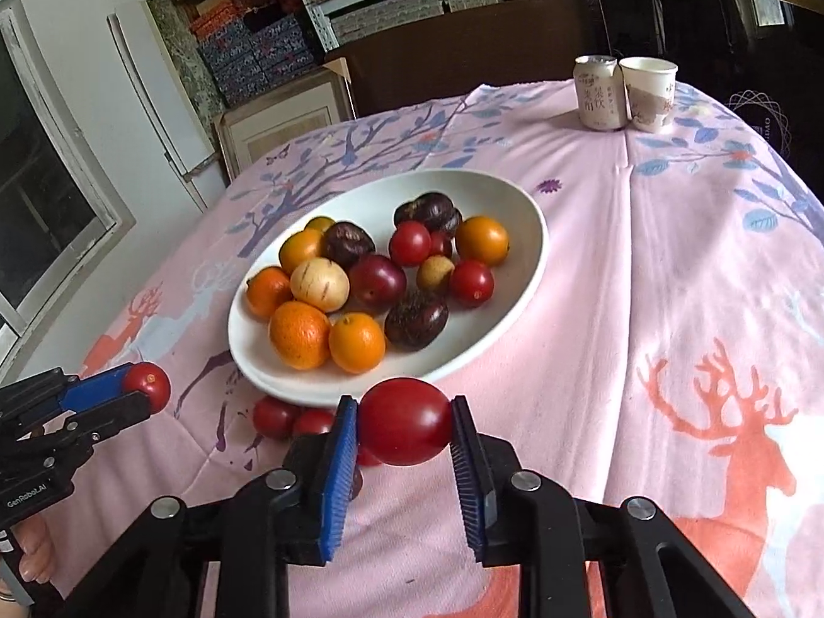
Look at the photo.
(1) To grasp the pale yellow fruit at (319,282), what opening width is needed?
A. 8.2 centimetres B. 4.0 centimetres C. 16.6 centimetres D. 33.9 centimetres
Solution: B
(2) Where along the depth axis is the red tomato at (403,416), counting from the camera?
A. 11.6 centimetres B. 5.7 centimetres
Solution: A
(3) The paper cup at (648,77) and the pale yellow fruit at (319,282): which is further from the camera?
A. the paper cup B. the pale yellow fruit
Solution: A
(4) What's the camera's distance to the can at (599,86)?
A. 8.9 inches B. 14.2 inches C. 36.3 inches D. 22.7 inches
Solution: B
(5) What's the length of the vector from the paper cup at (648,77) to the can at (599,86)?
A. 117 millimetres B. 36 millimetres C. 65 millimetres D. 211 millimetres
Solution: C
